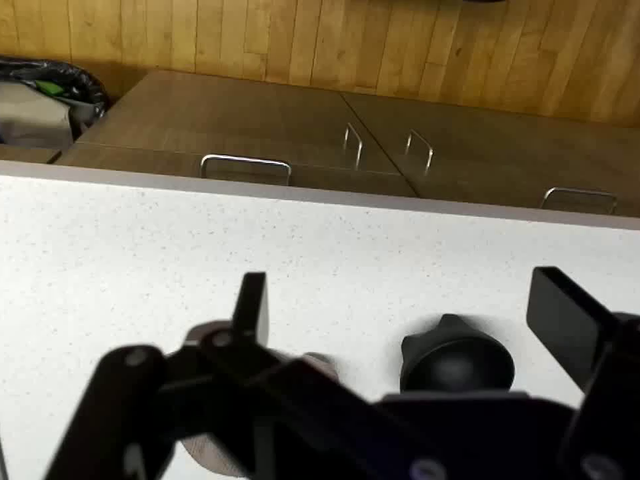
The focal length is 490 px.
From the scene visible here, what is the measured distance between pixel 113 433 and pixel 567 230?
52.8cm

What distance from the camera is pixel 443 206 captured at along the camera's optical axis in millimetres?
502

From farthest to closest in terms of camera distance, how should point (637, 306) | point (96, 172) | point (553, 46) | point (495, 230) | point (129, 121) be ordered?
point (553, 46) → point (129, 121) → point (637, 306) → point (495, 230) → point (96, 172)

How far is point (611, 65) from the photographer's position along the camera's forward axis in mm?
1258

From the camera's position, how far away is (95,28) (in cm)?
109.5

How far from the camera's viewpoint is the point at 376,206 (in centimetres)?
48.0

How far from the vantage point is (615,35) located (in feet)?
4.018

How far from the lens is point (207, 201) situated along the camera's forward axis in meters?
0.451

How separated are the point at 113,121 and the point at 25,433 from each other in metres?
0.417

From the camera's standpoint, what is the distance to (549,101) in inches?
50.56

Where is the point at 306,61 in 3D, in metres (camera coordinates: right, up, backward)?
(-0.034, 0.431, -1.171)

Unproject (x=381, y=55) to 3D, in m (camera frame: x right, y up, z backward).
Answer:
(0.149, 0.450, -1.182)

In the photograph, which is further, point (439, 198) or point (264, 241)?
point (439, 198)

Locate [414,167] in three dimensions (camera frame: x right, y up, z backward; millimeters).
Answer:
(136, 106, -708)

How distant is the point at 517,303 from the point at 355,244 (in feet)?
0.686

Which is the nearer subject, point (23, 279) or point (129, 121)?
point (23, 279)

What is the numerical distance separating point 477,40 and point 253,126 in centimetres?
70.5

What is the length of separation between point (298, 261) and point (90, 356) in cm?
24.8

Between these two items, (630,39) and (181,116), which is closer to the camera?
(181,116)

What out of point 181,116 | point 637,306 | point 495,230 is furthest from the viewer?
point 181,116

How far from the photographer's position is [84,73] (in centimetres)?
74.9

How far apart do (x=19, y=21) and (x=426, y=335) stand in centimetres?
113.0

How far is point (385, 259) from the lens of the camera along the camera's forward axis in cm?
50.6
